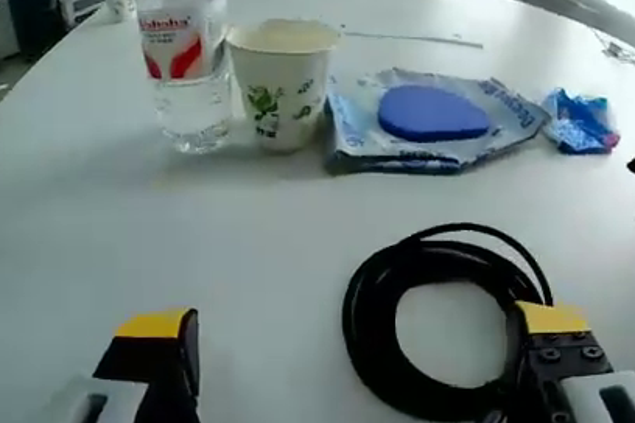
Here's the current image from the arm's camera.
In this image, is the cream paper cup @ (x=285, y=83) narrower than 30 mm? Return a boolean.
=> False
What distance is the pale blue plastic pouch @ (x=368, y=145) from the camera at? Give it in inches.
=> 9.3
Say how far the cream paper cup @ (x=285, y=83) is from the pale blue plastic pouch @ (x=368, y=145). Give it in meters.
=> 0.077
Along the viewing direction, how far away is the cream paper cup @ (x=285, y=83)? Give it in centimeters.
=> 19.5
